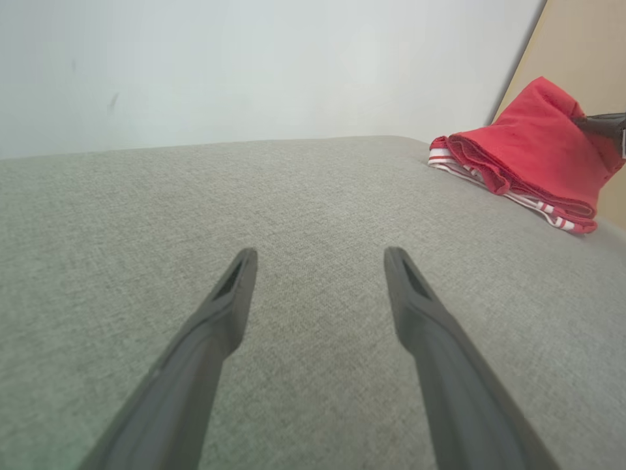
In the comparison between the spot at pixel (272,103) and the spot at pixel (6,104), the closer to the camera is the spot at pixel (6,104).
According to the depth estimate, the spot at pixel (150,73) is 40 cm from the camera.
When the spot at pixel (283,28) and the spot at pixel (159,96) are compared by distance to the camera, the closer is the spot at pixel (159,96).
